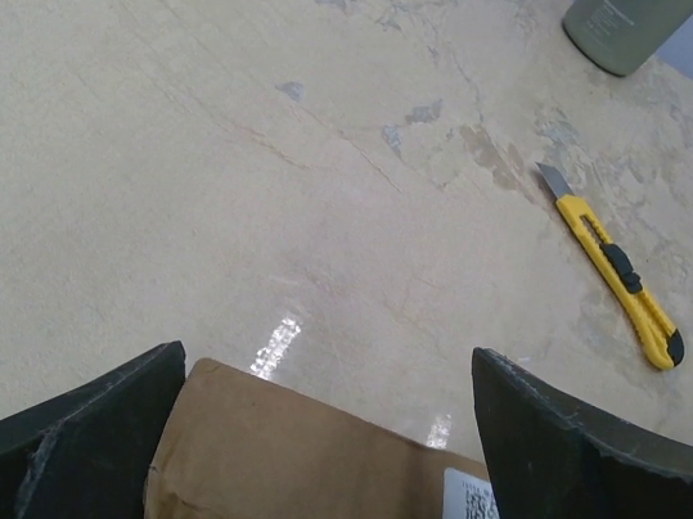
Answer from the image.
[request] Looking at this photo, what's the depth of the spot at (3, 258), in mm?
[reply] 214 millimeters
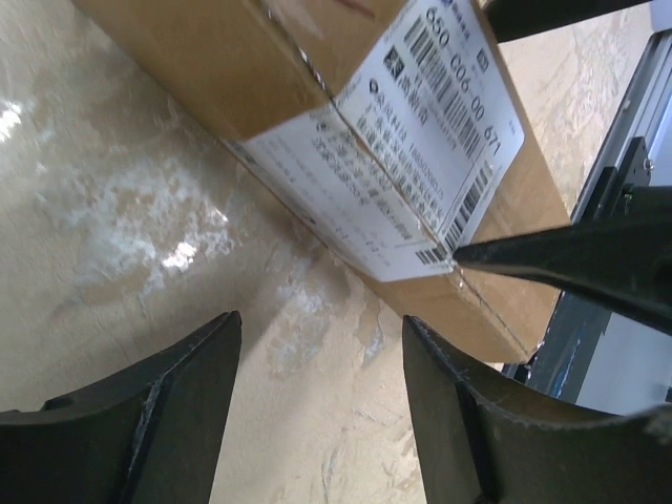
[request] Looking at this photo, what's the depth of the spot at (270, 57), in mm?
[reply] 96 millimeters
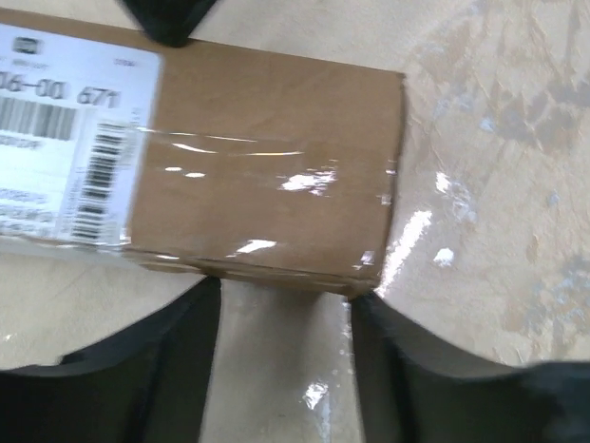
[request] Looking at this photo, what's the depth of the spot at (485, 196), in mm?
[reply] 194 millimeters
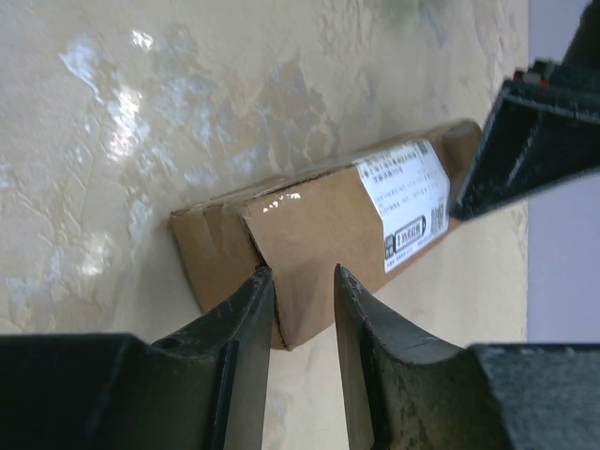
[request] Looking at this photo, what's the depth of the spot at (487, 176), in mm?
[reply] 218 millimeters
